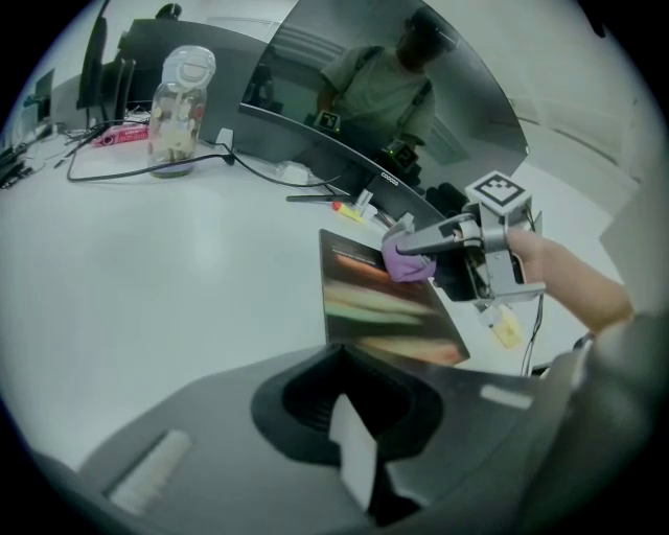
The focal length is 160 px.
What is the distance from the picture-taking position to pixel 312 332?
0.116m

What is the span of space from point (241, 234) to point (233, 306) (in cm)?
8.5

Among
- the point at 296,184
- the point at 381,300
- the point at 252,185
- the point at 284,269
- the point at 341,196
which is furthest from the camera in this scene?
the point at 341,196

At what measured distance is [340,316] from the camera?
0.137 meters

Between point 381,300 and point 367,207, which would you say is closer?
point 381,300

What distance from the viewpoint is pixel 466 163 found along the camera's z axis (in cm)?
217.3

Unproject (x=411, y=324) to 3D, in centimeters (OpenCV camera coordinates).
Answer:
(8.9, 7.0, 17.5)

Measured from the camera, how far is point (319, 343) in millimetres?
113

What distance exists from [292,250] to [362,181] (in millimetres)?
314

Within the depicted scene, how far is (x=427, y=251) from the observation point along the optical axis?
0.613 ft

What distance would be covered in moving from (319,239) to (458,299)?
0.216 meters

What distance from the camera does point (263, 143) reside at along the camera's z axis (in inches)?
11.56

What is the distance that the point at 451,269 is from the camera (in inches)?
7.98

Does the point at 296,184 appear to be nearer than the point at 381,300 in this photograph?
No

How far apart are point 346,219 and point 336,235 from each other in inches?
3.50

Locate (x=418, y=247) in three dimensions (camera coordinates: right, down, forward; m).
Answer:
(0.105, -0.026, 0.190)

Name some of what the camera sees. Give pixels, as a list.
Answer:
- glass jar (179,110)

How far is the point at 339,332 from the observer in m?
0.125
